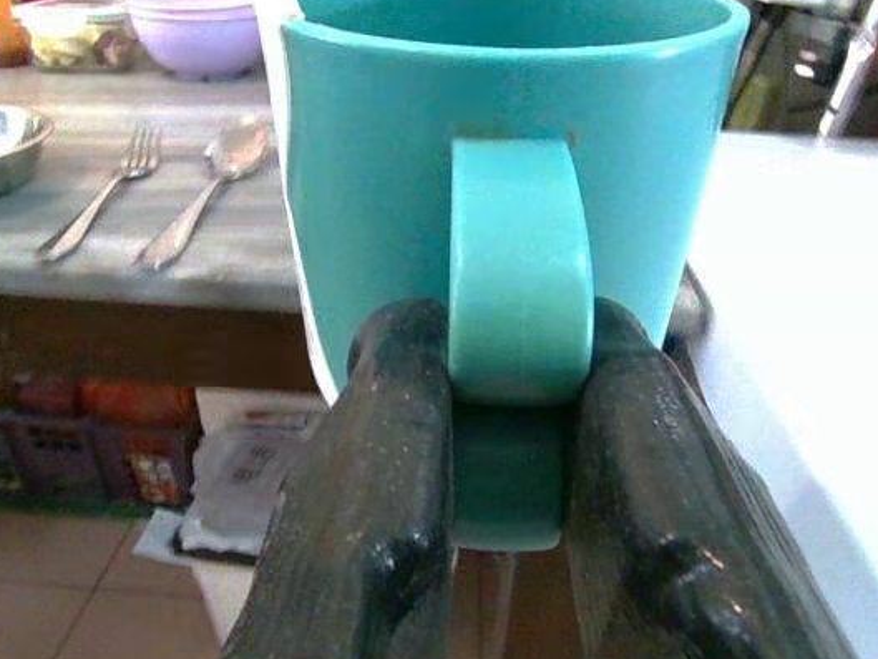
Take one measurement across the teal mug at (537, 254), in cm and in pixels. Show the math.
Actual size ≈ 7.5 cm
Endpoints: (286, 187), (676, 291)
Size in pixels = √((676 − 286)² + (291 − 187)²) = 404 px
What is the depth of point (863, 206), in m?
0.43
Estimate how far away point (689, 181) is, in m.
0.11
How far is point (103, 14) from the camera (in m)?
0.66
